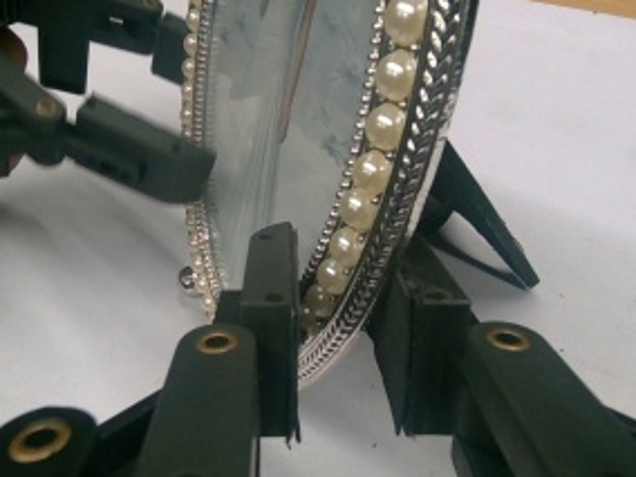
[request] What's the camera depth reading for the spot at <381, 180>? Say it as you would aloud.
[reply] Eight centimetres.
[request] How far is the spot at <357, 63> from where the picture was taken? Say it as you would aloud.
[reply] Nine centimetres.
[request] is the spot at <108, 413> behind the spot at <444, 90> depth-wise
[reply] Yes.
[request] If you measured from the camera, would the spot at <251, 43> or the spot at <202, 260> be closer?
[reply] The spot at <251, 43>.
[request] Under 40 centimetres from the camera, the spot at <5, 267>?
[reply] Yes.
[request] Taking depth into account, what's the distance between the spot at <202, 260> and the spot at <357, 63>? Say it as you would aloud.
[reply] Ten centimetres.
